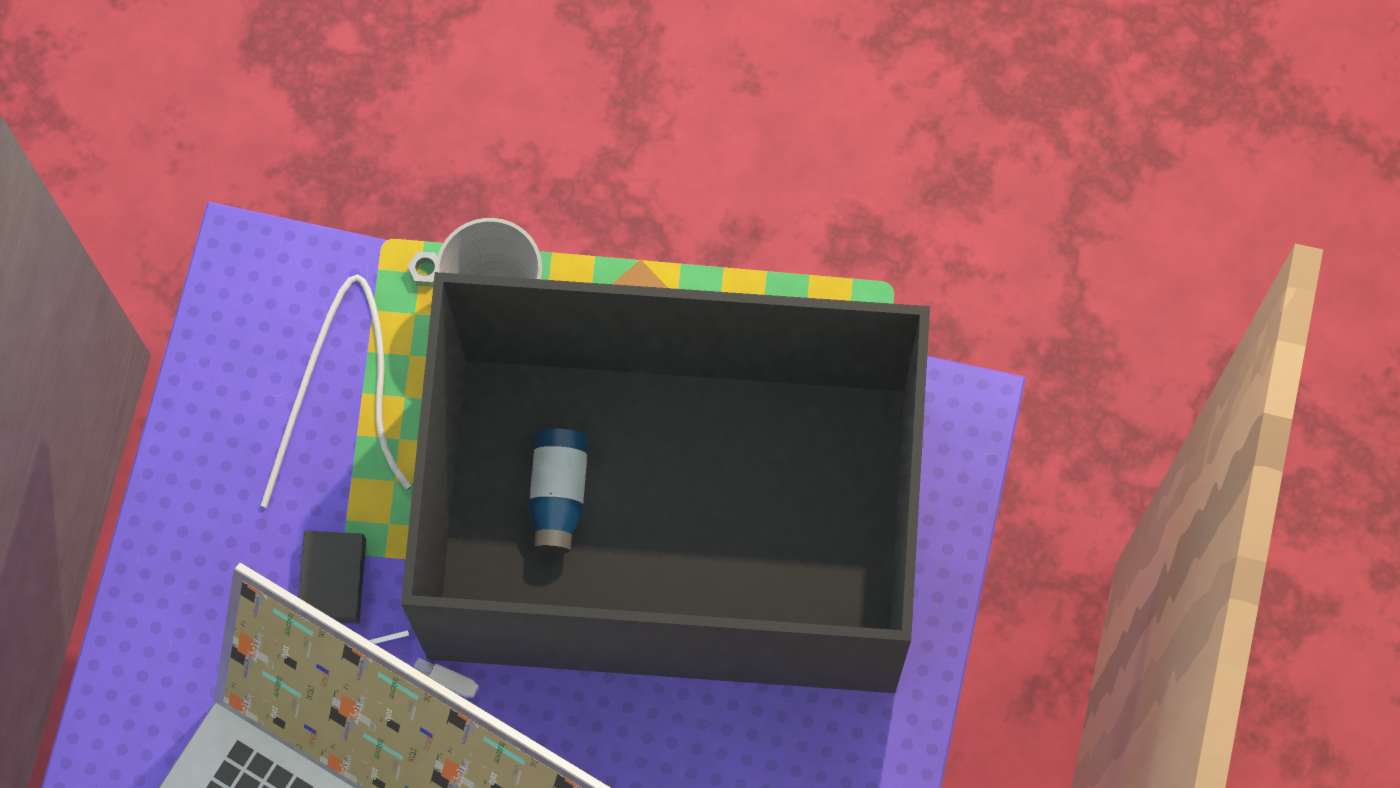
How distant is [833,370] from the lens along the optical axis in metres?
2.548

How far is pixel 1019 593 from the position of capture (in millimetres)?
3182

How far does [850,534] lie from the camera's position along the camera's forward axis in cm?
256.0

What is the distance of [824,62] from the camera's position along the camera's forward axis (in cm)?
333.9

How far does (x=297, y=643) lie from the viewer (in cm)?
238.5

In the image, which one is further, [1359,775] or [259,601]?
[1359,775]

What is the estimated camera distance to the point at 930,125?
10.888 feet

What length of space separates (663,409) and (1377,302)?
1.004m

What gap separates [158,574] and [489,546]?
0.891 feet

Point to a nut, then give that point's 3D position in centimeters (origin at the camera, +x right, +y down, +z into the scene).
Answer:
[419,261], at (-23.5, -11.1, 262.0)

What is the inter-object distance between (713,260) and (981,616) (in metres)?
0.468

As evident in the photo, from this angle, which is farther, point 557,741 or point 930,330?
point 930,330

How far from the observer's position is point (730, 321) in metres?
2.438

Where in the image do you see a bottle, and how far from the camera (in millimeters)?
(557, 487), 2528 millimeters

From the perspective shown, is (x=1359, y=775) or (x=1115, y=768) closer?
(x=1115, y=768)

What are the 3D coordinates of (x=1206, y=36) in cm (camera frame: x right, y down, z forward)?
(54.2, -38.2, 334.4)

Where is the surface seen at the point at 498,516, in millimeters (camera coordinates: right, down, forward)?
(-165, 101, 2566)

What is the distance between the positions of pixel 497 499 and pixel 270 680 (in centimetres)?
25.1

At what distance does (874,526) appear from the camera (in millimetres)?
2562
